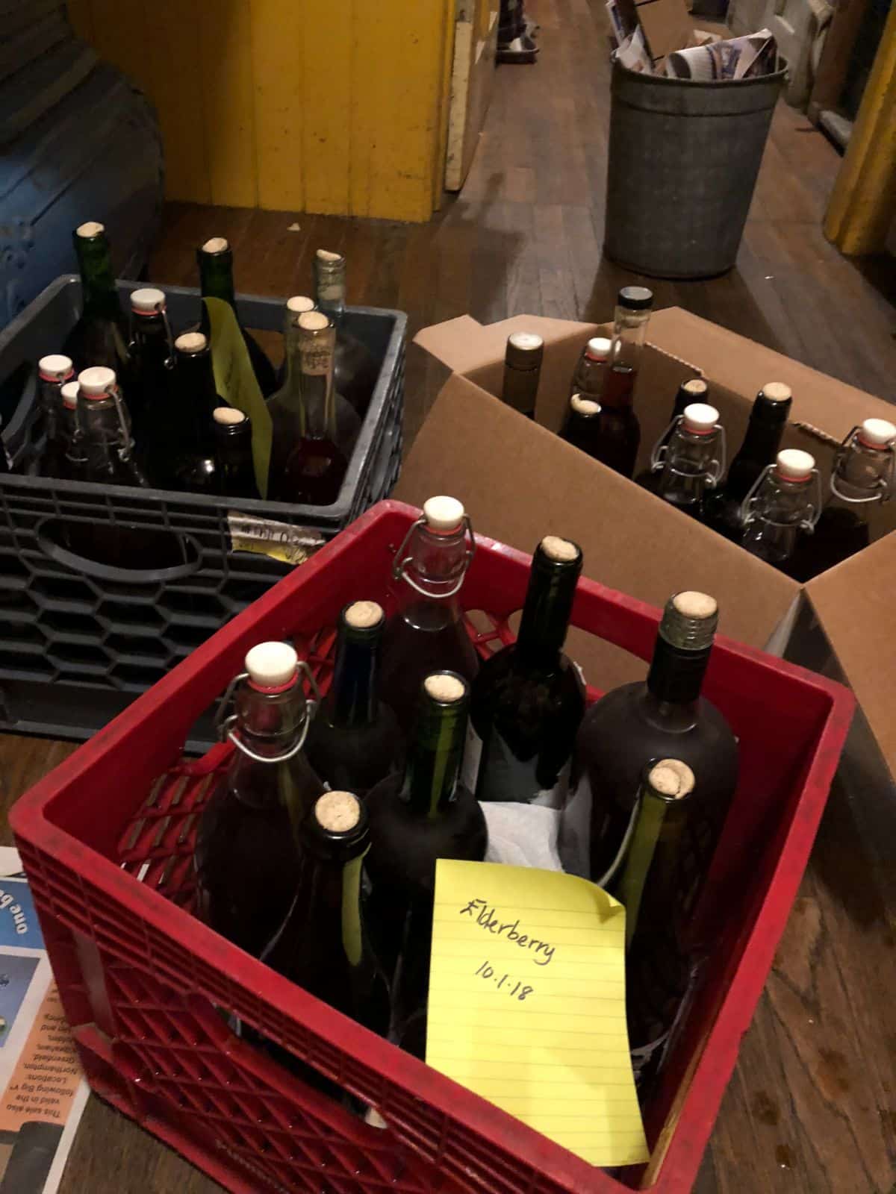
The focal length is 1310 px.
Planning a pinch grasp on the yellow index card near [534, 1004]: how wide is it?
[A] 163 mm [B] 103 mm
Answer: [B]
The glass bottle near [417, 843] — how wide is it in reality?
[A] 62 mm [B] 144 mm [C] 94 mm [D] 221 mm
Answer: [A]
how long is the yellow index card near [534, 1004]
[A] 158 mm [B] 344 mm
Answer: [A]
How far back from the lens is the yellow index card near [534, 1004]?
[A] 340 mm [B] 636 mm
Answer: [B]
